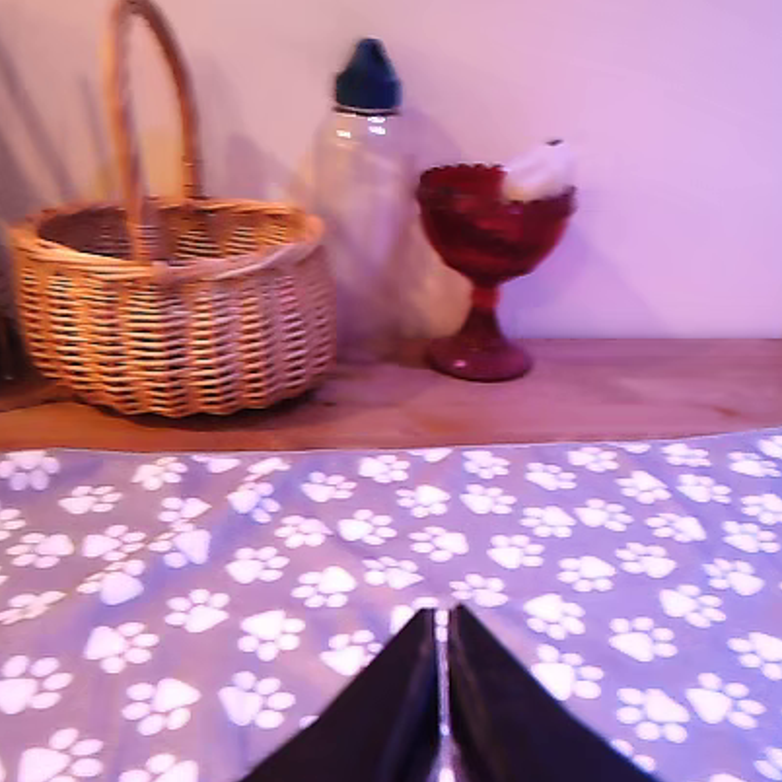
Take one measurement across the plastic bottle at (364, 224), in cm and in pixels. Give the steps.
Physical size ≈ 24.7 cm
Edges: (364, 39), (364, 360)
Size in the image = 360 - 39 = 321 px
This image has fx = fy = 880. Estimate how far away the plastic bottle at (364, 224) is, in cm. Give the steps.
Depth = focal length · physical size / size in the image = 880 · 24.7 / 321 = 67.7 cm
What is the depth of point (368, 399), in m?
0.669
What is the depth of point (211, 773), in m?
0.362
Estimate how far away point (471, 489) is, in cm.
55.9
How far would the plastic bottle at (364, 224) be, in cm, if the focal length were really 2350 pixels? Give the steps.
Depth = focal length · physical size / size in the image = 2350 · 24.7 / 321 = 180.8 cm
